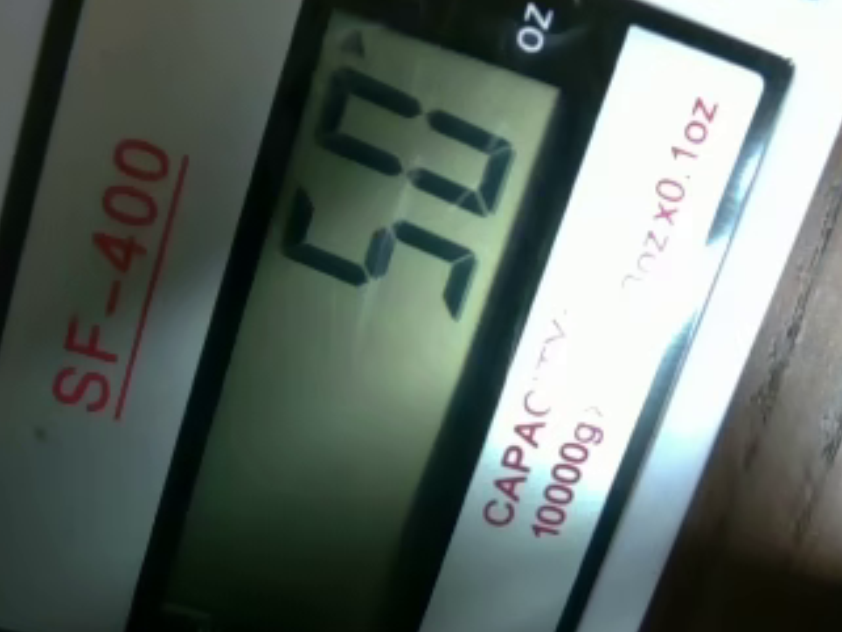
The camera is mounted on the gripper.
[request] Which direction, right or left, gets the display @ 421,129 over to the scale @ 224,229?
[reply] left
[request] Is the display @ 421,129 wider than 0.8cm in width?
[reply] yep
